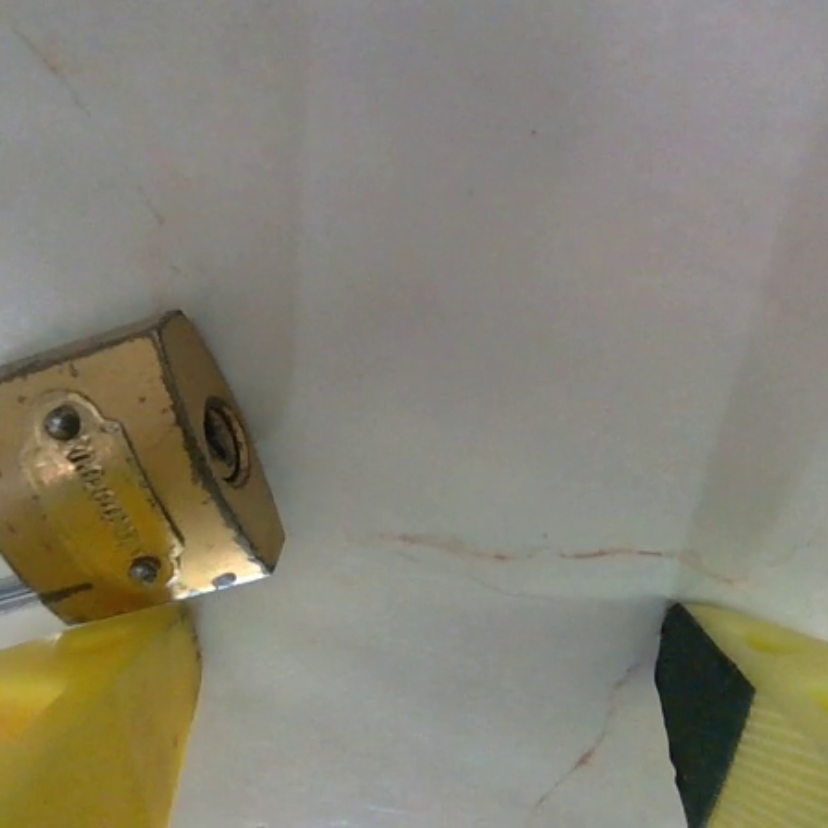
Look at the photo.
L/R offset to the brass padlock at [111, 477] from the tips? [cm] It comes to 3.2 centimeters left.
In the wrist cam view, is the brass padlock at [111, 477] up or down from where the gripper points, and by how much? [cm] Shift 3.1 centimeters up to line up.
